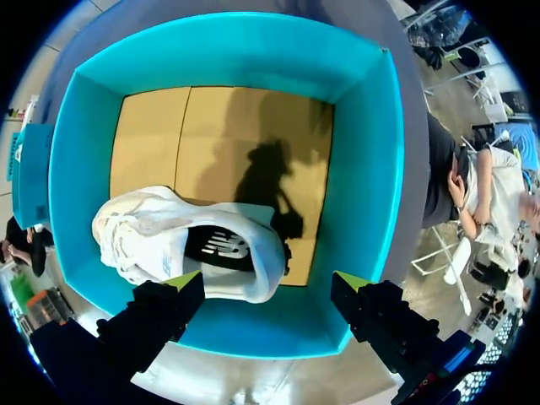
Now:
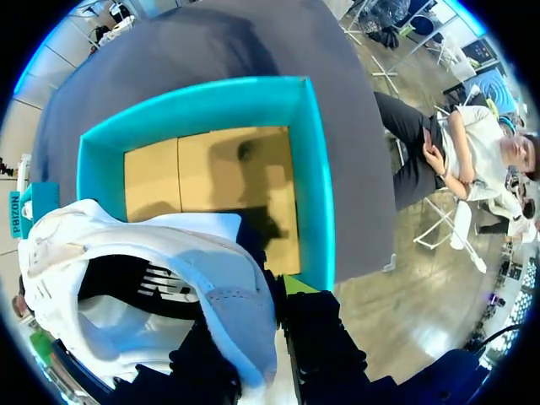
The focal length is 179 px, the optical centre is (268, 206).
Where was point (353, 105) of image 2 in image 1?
[405, 106]
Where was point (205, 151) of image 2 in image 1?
[221, 109]
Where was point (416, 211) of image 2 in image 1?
[419, 234]
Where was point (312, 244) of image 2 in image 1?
[339, 262]
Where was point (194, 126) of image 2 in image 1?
[216, 75]
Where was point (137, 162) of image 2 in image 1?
[136, 109]
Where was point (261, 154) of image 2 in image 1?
[294, 130]
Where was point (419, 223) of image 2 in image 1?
[418, 246]
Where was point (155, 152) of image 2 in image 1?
[160, 100]
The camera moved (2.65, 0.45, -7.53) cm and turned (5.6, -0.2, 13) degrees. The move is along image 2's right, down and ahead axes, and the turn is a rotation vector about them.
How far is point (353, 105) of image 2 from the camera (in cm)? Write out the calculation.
Same point in image 1: (405, 106)
Lens distortion: too large to triangulate
Estimated depth ≈ 32.1 cm
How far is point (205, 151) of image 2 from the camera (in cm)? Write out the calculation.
Same point in image 1: (221, 109)
Lens distortion: too large to triangulate
Estimated depth ≈ 30.5 cm
